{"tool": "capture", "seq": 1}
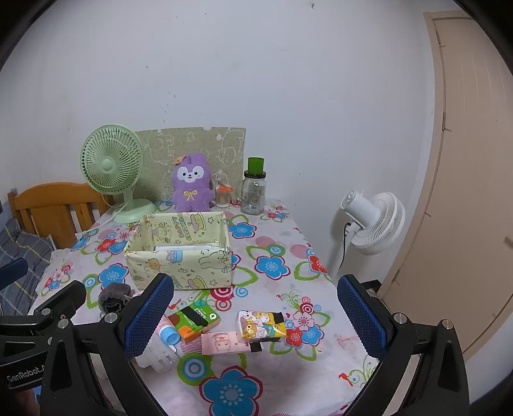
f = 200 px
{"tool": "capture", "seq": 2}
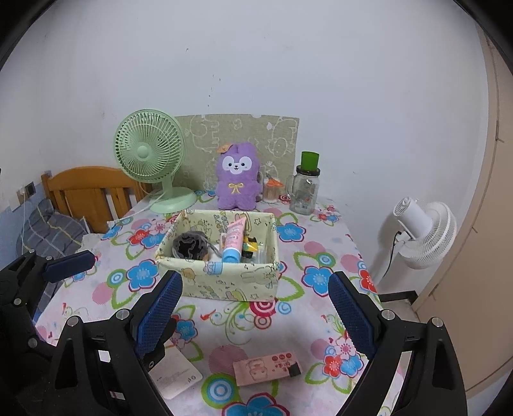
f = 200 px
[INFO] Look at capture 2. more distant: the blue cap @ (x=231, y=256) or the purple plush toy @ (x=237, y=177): the purple plush toy
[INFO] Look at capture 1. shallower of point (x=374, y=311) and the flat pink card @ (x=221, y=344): point (x=374, y=311)
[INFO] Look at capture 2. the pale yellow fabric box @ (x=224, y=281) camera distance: 29.0 cm
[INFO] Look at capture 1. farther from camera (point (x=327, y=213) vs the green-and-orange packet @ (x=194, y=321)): point (x=327, y=213)
